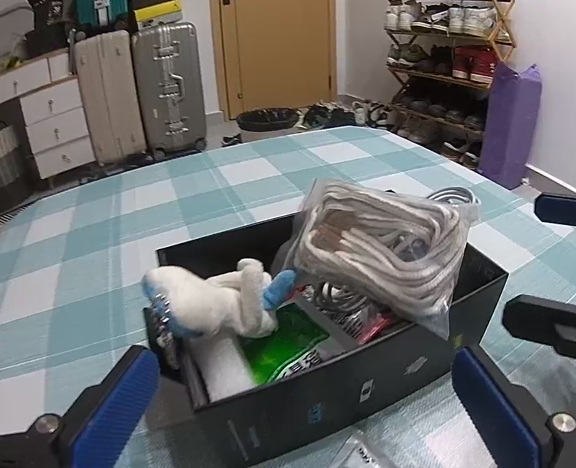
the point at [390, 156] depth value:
53 cm
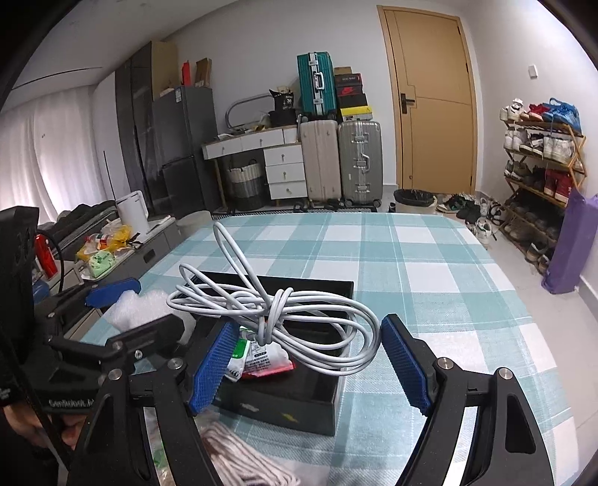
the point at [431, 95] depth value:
162 cm
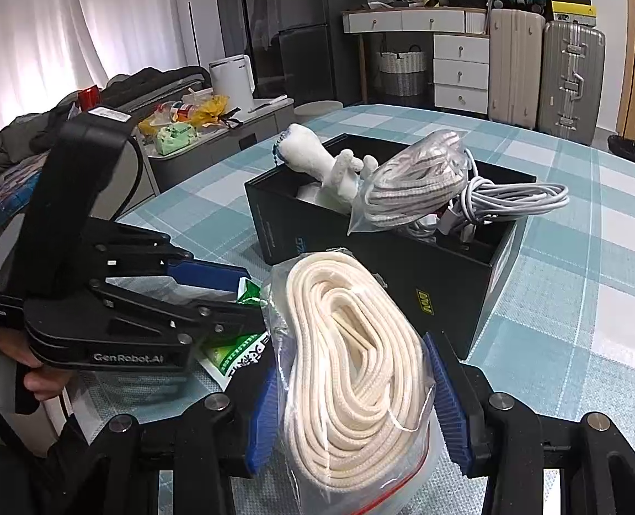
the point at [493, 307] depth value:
20 cm
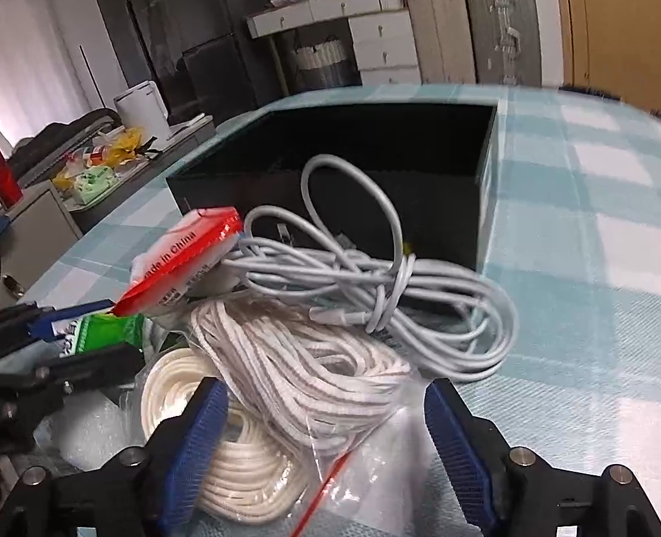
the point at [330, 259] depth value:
14 cm
